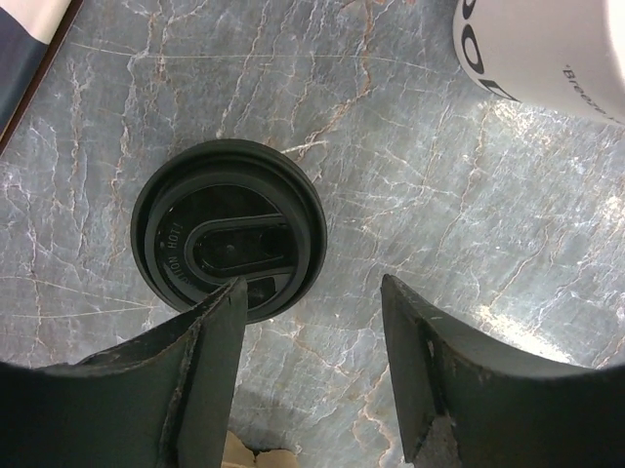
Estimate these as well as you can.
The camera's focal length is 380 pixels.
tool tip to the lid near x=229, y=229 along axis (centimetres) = 2.6
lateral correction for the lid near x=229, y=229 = left
